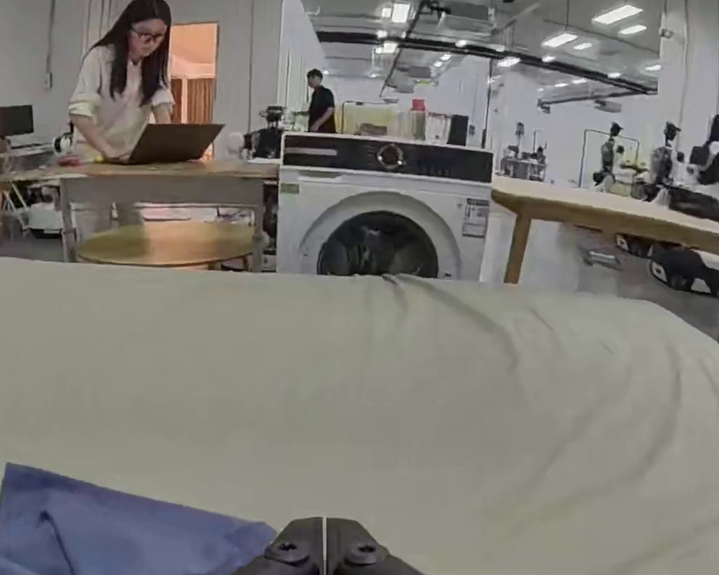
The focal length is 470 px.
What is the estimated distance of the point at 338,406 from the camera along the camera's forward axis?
46.0 cm

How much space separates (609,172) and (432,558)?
21.714ft

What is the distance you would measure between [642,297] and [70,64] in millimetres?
6645

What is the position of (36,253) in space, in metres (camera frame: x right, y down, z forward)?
(-2.405, -0.293, 2.944)

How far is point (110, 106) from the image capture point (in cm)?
161.8

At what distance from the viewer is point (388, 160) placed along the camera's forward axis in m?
1.213

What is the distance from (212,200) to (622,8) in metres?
7.322

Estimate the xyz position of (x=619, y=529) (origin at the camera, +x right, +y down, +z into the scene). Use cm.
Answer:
(21.4, 18.9, 30.6)

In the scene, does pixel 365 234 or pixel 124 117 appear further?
pixel 124 117

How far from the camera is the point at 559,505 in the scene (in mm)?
335

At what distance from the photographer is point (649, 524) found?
309mm

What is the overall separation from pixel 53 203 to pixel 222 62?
3.274 m

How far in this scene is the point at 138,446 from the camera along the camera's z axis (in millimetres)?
360

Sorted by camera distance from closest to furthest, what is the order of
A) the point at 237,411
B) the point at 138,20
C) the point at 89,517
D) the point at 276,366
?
1. the point at 89,517
2. the point at 237,411
3. the point at 276,366
4. the point at 138,20

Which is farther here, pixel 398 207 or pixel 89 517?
pixel 398 207

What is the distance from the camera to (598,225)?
1240 millimetres

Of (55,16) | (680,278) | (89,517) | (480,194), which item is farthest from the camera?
(55,16)

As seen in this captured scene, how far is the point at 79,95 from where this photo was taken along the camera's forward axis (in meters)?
1.537

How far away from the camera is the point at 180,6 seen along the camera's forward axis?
17.212 ft

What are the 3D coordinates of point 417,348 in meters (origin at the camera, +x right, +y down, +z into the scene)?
(0.077, 0.079, 0.603)

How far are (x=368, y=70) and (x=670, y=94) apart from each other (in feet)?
16.156

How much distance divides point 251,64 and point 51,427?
615.1cm
